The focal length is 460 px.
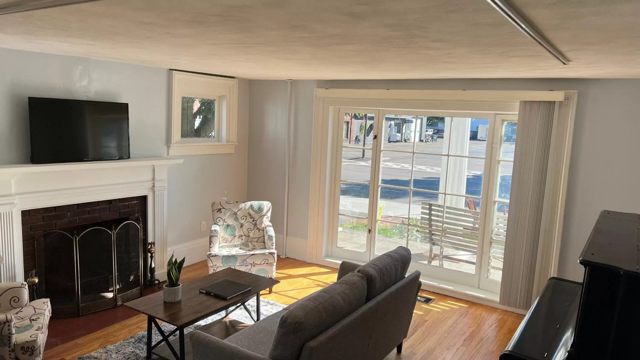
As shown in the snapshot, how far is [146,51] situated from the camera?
312cm

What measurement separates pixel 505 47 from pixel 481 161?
238cm

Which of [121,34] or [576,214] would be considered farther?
[576,214]

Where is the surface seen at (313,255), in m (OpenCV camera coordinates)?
(-0.08, 0.92, 5.54)

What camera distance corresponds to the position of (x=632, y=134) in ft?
12.1

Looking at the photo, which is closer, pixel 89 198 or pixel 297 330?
pixel 297 330

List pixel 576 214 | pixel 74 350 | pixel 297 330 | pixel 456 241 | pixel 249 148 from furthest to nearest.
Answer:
pixel 249 148 → pixel 456 241 → pixel 576 214 → pixel 74 350 → pixel 297 330

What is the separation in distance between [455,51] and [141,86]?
10.4 feet

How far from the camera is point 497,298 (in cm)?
446

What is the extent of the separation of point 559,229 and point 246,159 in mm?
3636

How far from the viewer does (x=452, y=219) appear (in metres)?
4.71

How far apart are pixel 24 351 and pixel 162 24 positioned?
2.14 meters

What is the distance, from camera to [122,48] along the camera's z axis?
303cm

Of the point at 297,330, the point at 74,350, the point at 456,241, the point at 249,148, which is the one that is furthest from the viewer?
the point at 249,148

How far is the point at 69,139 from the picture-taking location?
148 inches

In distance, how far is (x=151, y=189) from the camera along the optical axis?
452 cm

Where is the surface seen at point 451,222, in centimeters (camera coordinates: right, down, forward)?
(136, 44, 472)

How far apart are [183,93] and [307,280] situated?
7.99ft

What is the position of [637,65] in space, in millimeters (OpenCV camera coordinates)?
(1931, -697, 2777)

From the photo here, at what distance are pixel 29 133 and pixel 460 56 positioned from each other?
10.9 feet

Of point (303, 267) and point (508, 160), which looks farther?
point (303, 267)

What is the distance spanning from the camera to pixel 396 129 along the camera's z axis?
4.95 metres

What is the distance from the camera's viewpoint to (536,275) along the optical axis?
4.12m
